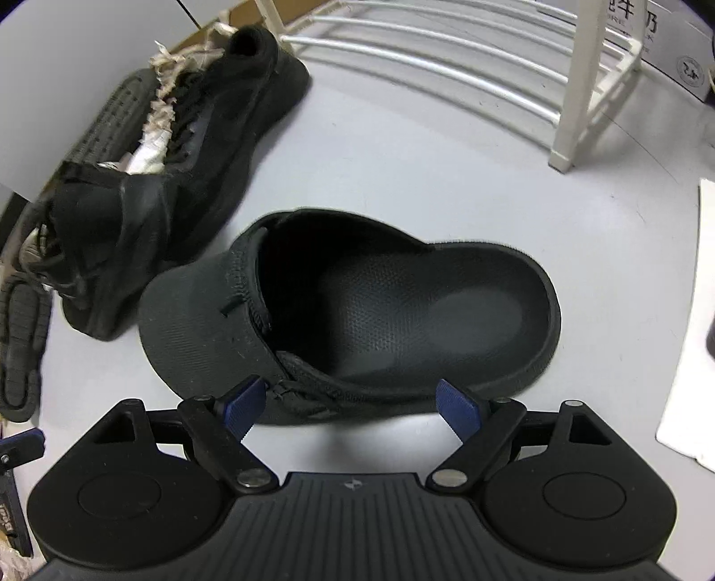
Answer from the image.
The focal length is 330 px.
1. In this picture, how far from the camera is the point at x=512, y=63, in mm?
265 mm
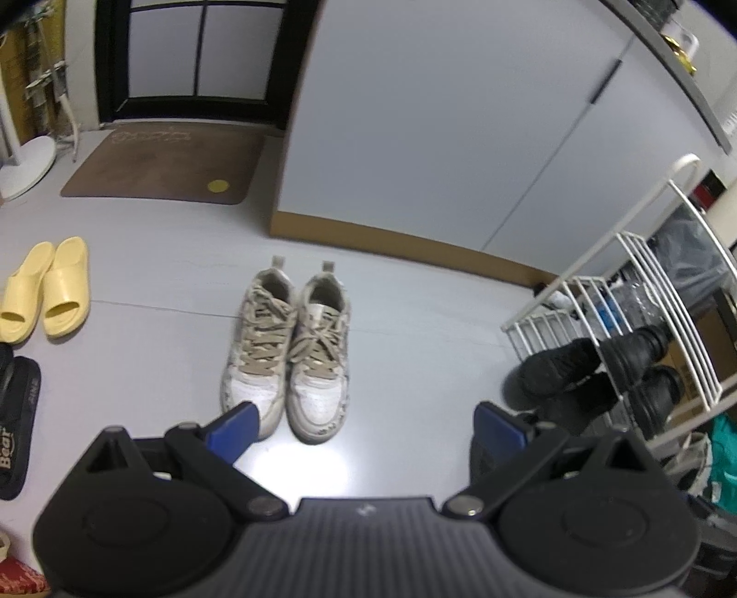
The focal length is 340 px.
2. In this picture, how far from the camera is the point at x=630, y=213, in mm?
475 mm
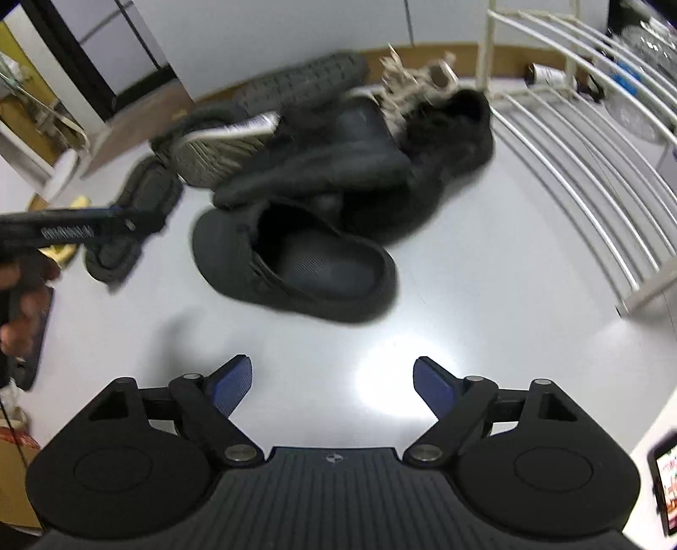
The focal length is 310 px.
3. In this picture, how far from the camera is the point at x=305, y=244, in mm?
348 mm
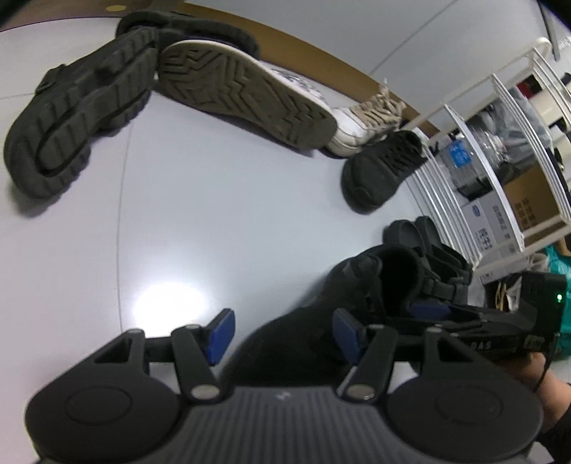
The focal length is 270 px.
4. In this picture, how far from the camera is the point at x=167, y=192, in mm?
276 mm
